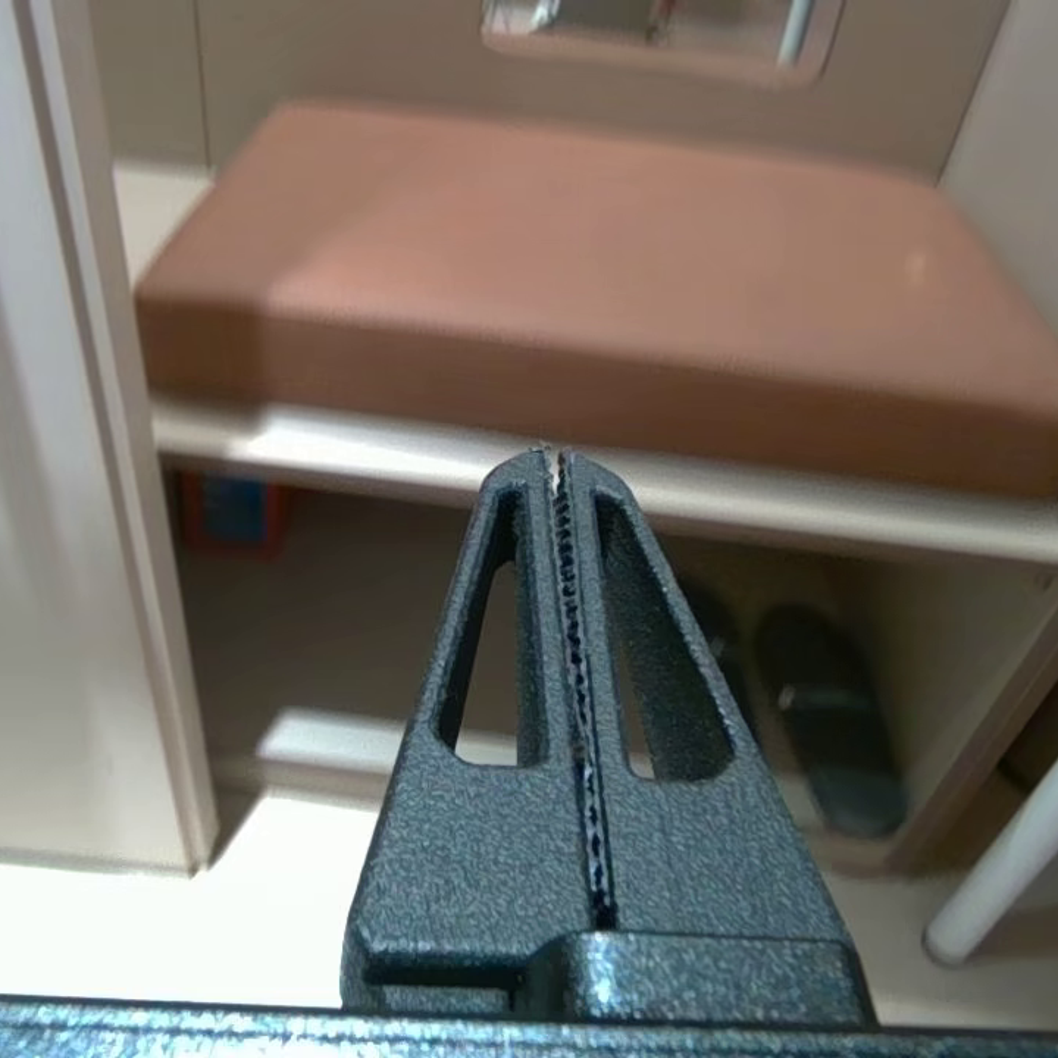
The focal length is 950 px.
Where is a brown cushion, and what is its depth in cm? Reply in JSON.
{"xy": [589, 288], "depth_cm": 70.3}
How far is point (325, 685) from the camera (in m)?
0.972
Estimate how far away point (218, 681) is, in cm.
96.3
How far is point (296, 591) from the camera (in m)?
1.060
